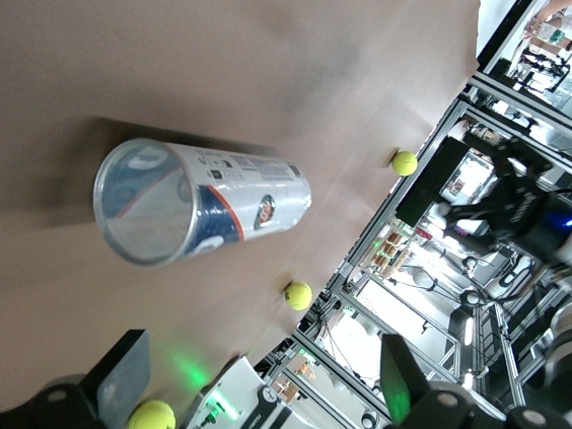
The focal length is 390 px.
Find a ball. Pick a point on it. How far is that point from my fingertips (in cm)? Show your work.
Where the fingertips would meet: at (265, 354), depth: about 16.4 cm
Ball: at (299, 292), depth: about 93.7 cm
Ahead = object depth - fingertip depth = 93.7 - 16.4 = 77.3 cm
Right of the fingertips: about 3.3 cm
Down from the fingertips: about 14.4 cm
Distance = sqrt(ahead^2 + right^2 + down^2) = sqrt(77.3^2 + 3.3^2 + 14.4^2) = 78.7 cm
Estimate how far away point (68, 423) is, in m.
0.096
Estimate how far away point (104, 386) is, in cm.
11.7
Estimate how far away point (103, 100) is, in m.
0.212
